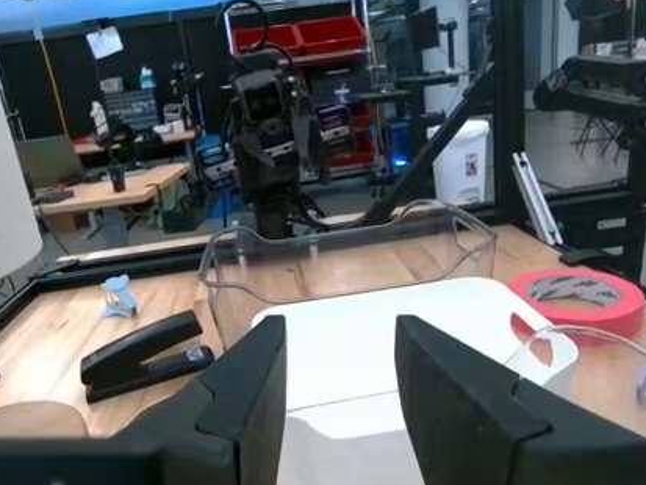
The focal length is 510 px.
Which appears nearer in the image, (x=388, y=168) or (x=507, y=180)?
(x=507, y=180)

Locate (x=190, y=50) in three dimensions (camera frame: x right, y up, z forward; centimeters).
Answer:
(-123.2, 176.8, 464.4)

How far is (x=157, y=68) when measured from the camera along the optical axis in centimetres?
466.1

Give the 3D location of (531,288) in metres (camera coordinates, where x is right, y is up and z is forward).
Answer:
(0.218, -0.049, 0.541)

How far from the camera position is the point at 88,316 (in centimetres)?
65.9

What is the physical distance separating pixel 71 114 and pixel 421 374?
536.7 centimetres

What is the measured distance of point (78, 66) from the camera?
4.642 metres

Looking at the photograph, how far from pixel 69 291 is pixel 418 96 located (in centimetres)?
330.1

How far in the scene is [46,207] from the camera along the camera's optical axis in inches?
73.15

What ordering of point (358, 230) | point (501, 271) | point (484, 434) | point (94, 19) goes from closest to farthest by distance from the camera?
point (484, 434) → point (501, 271) → point (358, 230) → point (94, 19)

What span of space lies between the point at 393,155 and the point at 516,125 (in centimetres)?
303.9

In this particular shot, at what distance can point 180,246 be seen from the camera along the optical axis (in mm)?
855

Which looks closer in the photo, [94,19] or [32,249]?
[32,249]

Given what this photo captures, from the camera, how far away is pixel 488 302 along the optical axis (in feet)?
1.360

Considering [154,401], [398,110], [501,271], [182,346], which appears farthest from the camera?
[398,110]

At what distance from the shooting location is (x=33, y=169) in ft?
7.343

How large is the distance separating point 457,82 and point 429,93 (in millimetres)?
208

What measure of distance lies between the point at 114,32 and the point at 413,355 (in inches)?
205.95

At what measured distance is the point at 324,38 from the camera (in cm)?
420.5

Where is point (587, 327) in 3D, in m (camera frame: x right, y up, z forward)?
(0.234, -0.076, 0.458)

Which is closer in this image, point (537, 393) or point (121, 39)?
point (537, 393)

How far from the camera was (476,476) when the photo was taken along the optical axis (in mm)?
70

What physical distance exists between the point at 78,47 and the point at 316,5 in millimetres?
2241
